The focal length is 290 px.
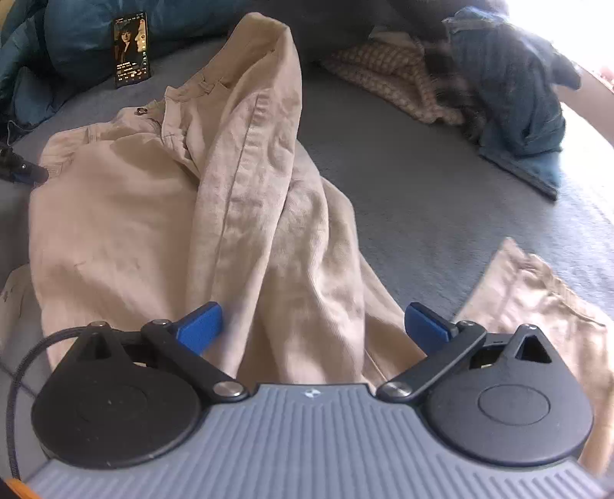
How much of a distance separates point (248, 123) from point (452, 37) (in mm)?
257

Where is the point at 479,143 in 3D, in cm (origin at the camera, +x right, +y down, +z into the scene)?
(21.5, -13.9, 30.7)

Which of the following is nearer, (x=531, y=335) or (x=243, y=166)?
(x=531, y=335)

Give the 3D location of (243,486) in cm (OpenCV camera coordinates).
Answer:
(-1.2, 3.9, 3.5)

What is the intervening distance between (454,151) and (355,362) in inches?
10.77

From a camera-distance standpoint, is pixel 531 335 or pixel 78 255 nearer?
pixel 531 335

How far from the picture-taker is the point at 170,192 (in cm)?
22.3

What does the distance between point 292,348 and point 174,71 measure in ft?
1.799

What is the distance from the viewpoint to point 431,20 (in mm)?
230

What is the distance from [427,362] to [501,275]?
0.172 m

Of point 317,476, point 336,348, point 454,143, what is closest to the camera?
point 317,476

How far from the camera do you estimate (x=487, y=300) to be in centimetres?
18.0

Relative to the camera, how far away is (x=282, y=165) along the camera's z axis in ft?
0.653

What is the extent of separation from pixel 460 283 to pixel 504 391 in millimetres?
152

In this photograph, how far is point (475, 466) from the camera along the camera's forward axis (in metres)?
0.035

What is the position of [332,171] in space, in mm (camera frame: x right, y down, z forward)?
(19, -73, 255)

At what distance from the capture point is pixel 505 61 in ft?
0.773

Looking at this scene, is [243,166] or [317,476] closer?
[317,476]

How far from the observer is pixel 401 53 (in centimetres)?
30.8

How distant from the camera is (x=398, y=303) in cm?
18.2

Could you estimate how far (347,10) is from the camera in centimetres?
28.5

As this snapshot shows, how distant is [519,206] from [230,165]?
28.6 cm

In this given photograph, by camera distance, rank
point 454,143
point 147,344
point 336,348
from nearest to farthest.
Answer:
point 147,344 → point 336,348 → point 454,143
